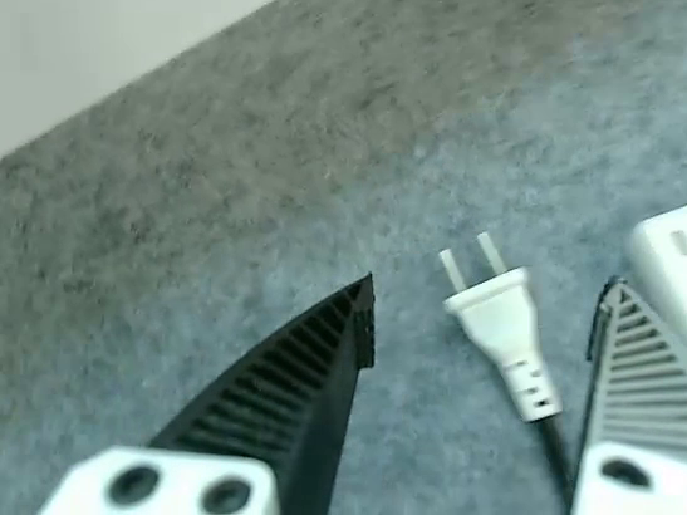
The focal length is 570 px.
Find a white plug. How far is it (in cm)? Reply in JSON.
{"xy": [501, 320], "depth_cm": 15.9}
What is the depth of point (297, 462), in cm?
8.2
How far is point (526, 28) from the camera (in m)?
0.202
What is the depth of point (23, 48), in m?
0.210
